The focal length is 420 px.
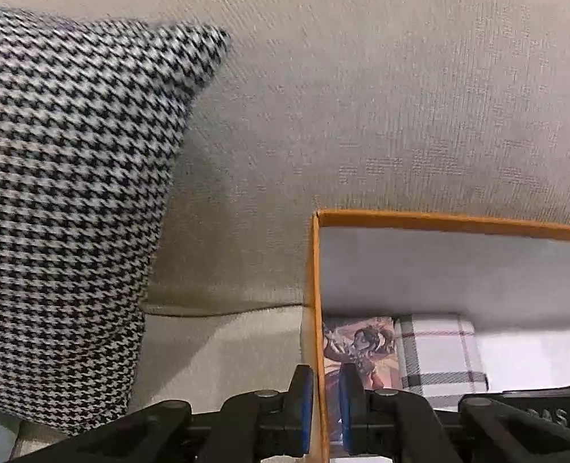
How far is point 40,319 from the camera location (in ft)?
0.629

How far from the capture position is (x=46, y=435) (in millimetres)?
233

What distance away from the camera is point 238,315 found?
0.304 m

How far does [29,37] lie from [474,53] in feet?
0.797

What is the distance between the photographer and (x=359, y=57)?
0.227 meters

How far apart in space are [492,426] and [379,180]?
0.677 feet

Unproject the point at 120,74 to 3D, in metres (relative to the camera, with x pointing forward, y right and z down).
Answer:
(0.166, -0.073, -0.069)

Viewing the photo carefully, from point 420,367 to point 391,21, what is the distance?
213 millimetres

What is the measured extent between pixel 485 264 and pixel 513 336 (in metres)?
0.083

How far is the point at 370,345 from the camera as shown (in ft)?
0.841

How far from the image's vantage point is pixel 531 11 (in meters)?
0.210

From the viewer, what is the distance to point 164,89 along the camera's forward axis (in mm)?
186

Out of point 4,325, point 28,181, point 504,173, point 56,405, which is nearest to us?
point 28,181

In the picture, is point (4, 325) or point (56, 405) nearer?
point (4, 325)

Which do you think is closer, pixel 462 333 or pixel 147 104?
pixel 147 104

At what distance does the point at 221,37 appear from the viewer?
0.710 feet

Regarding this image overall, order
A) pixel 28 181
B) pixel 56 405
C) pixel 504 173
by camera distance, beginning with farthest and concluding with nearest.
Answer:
pixel 504 173, pixel 56 405, pixel 28 181

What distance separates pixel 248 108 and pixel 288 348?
0.516ft

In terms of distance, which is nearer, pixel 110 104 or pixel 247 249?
pixel 110 104

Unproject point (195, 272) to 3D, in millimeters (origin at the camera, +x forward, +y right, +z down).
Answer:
(296, -64, 28)

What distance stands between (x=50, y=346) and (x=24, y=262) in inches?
2.07

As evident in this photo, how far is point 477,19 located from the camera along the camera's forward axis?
214 mm

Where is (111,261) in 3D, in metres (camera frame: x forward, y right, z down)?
(0.202, -0.089, 0.014)
